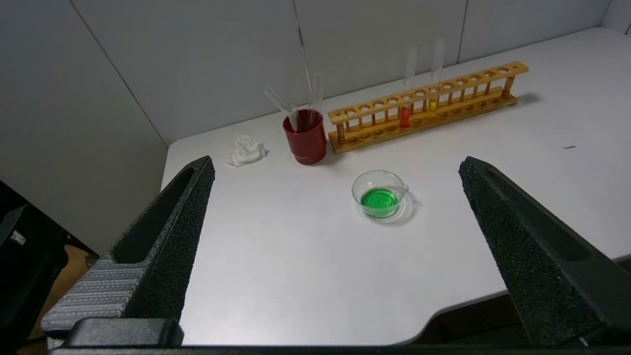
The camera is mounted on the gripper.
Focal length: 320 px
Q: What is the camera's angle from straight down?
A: About 44°
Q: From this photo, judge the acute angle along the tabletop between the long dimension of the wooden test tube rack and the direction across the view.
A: About 11°
